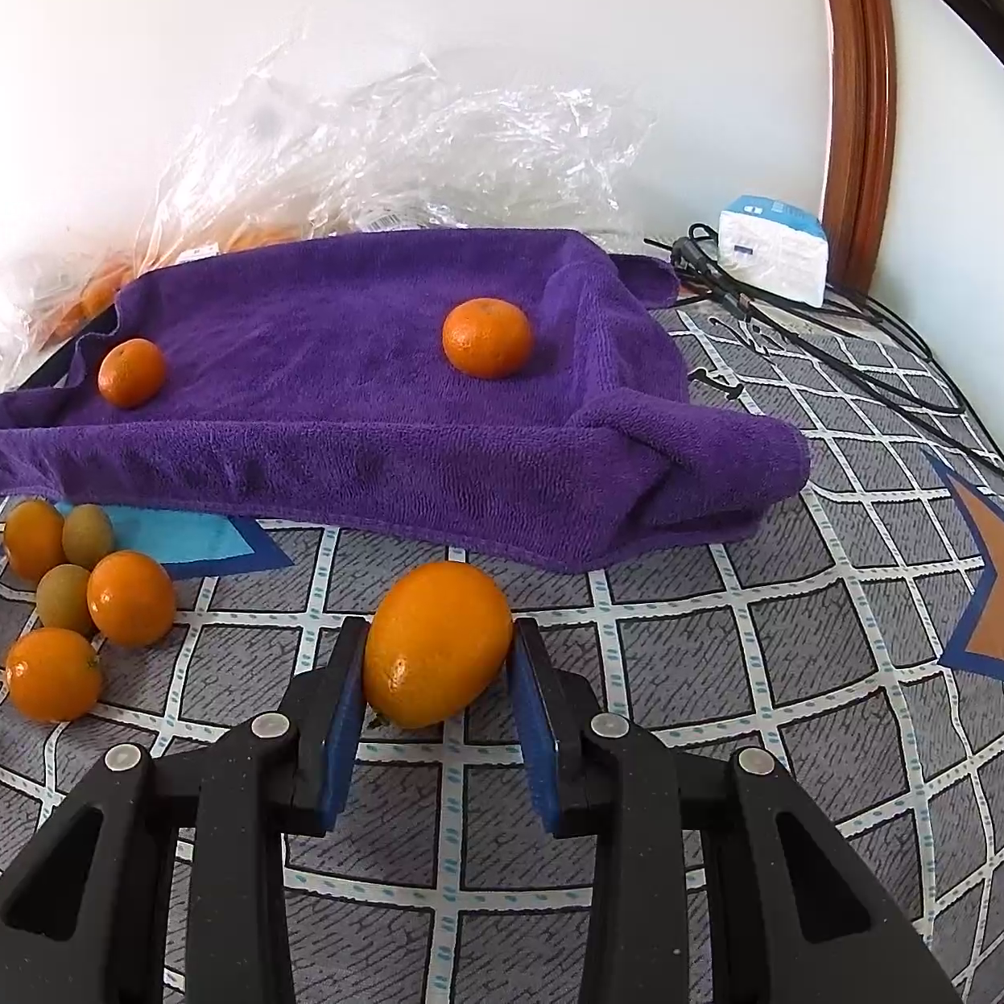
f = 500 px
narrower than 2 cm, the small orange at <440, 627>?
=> no
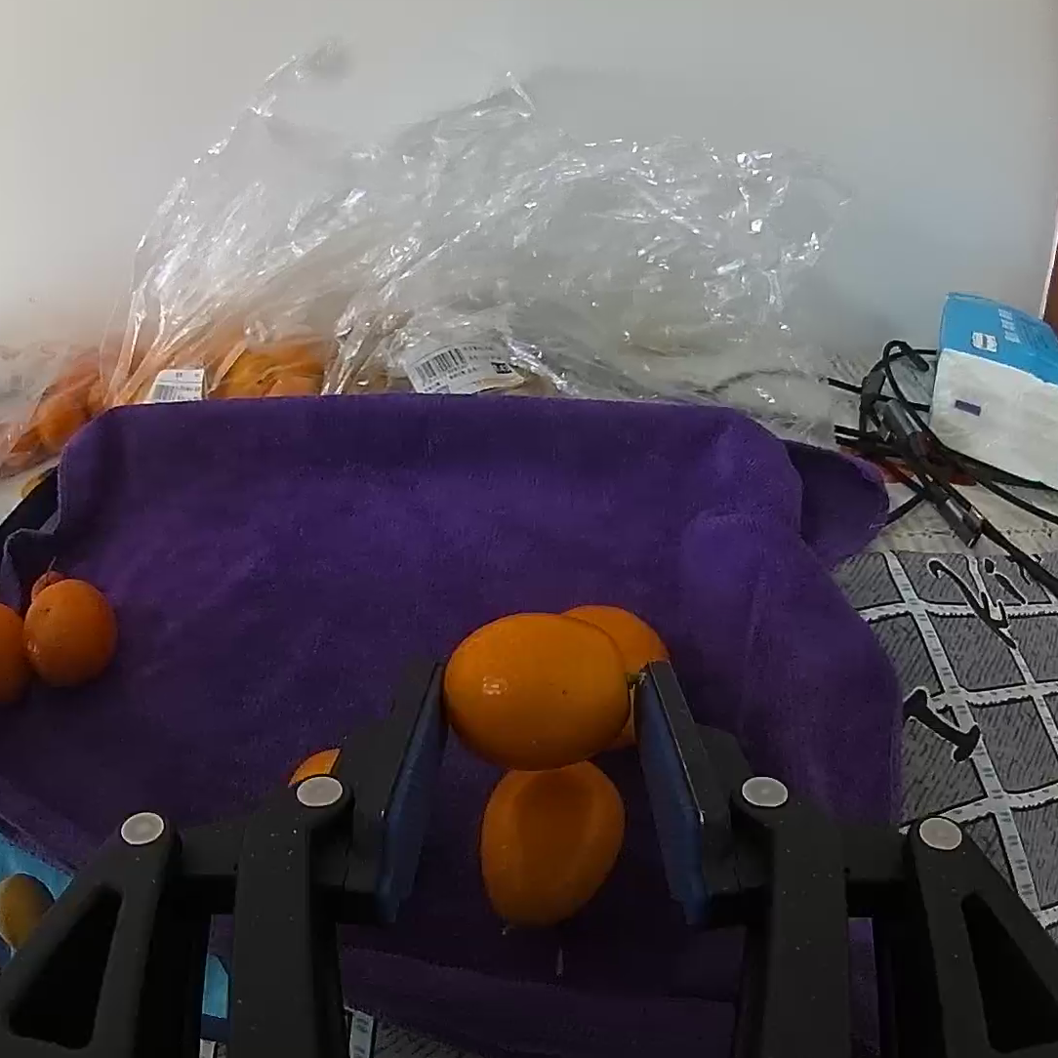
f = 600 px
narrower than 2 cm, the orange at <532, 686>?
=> no
